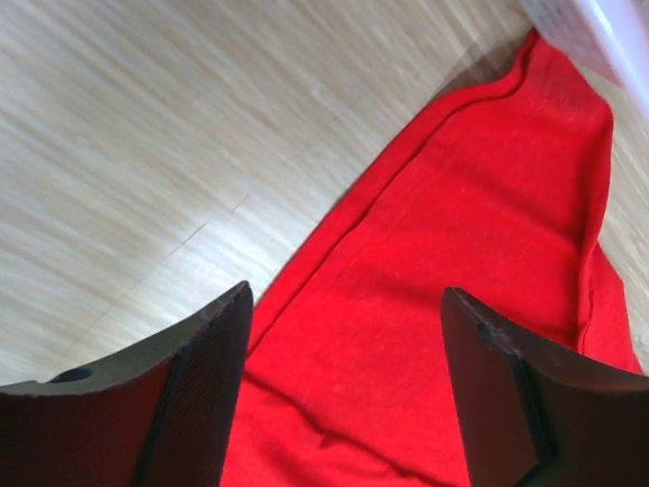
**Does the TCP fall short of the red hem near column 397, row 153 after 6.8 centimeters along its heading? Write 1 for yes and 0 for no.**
1

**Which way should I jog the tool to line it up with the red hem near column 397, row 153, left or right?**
right

